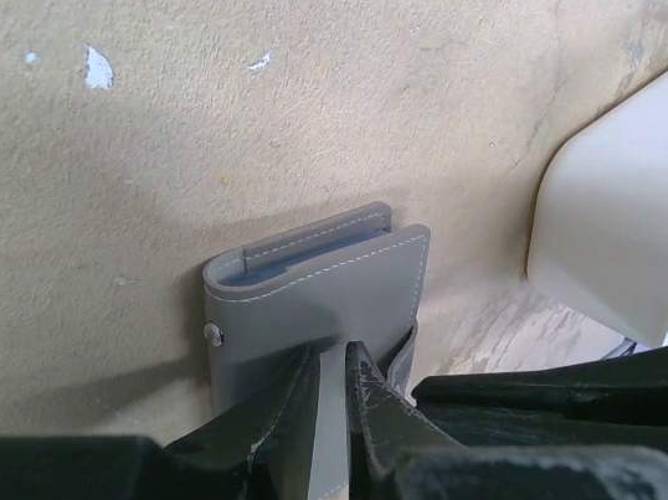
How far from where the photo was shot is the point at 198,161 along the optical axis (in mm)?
117

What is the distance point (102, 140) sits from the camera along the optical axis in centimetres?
10.1

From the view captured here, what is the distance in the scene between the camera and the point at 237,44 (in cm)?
11.3

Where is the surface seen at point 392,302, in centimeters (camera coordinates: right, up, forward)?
(2.0, -1.8, 16.2)

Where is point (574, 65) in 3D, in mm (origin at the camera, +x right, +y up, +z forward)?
(111, 86, 221)

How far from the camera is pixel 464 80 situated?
17.2 centimetres

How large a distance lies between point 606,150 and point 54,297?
0.233m

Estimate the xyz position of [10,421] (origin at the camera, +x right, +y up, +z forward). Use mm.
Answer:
(-73, -39, 110)

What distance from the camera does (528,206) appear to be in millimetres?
247

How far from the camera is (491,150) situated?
20.2cm

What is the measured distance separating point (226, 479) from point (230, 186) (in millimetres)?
90

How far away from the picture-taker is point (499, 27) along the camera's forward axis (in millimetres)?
174

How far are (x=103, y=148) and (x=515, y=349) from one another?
0.293 meters

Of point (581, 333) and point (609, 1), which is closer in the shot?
point (609, 1)

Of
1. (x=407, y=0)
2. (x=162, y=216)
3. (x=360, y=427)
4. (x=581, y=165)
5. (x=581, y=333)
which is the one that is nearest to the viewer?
(x=360, y=427)

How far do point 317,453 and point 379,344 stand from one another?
0.044m

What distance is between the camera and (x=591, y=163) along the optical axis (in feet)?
0.739

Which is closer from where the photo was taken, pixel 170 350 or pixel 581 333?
pixel 170 350

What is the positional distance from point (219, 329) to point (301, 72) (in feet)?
0.227

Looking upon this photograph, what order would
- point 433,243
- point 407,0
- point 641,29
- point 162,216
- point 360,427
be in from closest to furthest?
1. point 360,427
2. point 162,216
3. point 407,0
4. point 433,243
5. point 641,29

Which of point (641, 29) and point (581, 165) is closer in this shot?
point (581, 165)

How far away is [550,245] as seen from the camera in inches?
9.72

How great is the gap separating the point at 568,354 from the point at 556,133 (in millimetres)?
266
